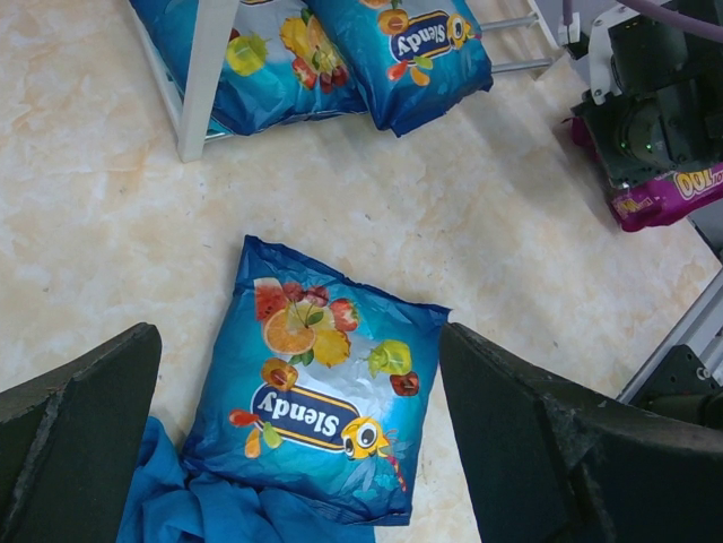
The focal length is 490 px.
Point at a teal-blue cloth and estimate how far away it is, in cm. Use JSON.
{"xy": [182, 508], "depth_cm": 31.5}
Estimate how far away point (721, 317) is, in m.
0.57
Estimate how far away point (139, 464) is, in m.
0.34
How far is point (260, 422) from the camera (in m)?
0.35
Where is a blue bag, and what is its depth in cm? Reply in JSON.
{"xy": [308, 429], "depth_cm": 35.7}
